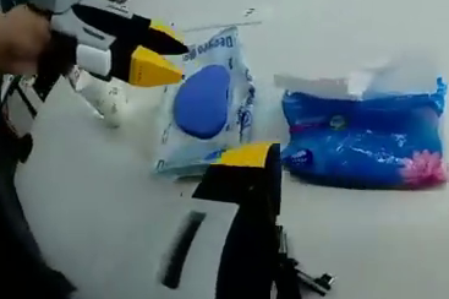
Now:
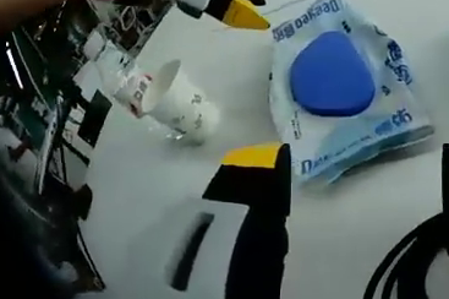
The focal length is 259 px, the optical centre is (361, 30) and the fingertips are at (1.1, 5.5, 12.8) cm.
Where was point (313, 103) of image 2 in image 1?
[182, 121]
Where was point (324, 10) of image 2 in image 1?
[220, 43]
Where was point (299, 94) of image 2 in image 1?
[176, 110]
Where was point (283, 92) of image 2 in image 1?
[168, 105]
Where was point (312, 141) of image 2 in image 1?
[170, 148]
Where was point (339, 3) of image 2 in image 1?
[234, 40]
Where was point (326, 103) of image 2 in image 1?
[189, 123]
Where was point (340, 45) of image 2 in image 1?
[218, 79]
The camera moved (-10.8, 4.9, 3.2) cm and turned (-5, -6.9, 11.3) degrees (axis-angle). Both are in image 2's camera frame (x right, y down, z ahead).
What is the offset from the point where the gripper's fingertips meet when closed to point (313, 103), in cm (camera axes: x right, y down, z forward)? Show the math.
Same point in image 1: (182, 121)
Lens distortion: too large to triangulate
Depth by eye ≈ 22.6 cm
Right of the camera ≈ -4.3 cm
Down from the camera ≈ 6.6 cm
From the fingertips = (right, down, depth) - fingertips = (-4.3, 6.6, 22.6) - (1.1, 5.5, 12.8) = (-5.4, 1.1, 9.8) cm
If I closed now, would that point be between the fingertips? no
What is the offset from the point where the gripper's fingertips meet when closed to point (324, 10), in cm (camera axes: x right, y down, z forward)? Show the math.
Same point in image 1: (220, 43)
Lens distortion: too large to triangulate
Depth by eye ≈ 32.1 cm
Right of the camera = (x - centre x) · depth / focal length = (324 - 361) · 32.1 / 259 = -4.6 cm
Down from the camera = (y - centre y) · depth / focal length = (10 - 30) · 32.1 / 259 = -2.5 cm
From the fingertips = (right, down, depth) - fingertips = (-4.6, -2.5, 32.1) - (1.1, 5.5, 12.8) = (-5.7, -8.0, 19.3) cm
If I closed now, would that point be between the fingertips? no
